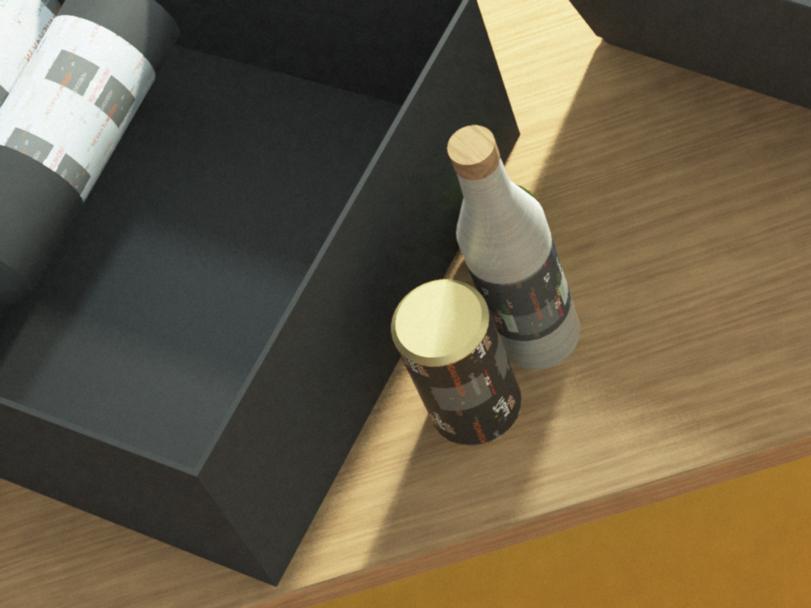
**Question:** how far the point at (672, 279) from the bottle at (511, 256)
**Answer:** 0.18 m.

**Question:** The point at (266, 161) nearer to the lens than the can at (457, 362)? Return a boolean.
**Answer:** False

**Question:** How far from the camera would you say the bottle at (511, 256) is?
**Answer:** 1.31 m.

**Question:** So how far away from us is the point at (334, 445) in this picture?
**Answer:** 1.40 m.

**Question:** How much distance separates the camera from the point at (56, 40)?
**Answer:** 1.50 m.

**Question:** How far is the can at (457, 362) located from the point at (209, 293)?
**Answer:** 0.29 m.

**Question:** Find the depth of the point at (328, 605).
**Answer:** 2.25 m.

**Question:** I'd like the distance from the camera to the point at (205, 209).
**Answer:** 1.57 m.

